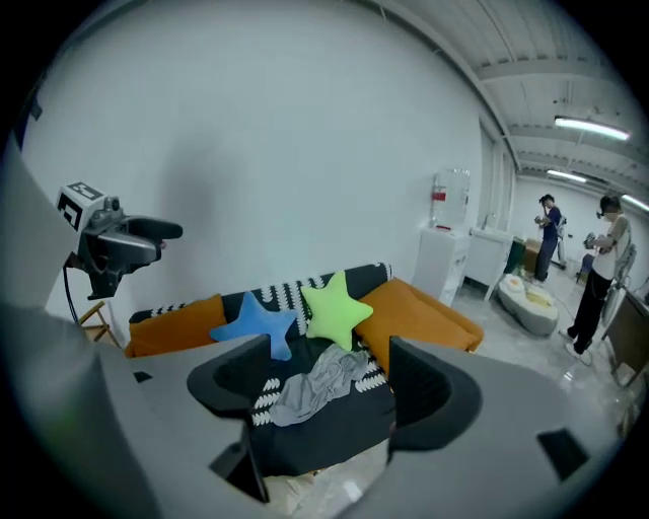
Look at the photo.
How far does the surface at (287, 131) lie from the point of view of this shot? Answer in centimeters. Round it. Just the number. 53
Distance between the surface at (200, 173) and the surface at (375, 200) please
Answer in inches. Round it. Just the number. 34
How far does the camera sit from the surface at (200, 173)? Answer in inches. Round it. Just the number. 18
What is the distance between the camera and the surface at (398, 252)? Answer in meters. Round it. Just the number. 1.06
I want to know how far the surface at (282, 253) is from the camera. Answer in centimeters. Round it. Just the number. 71
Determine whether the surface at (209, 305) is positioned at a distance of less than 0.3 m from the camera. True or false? false
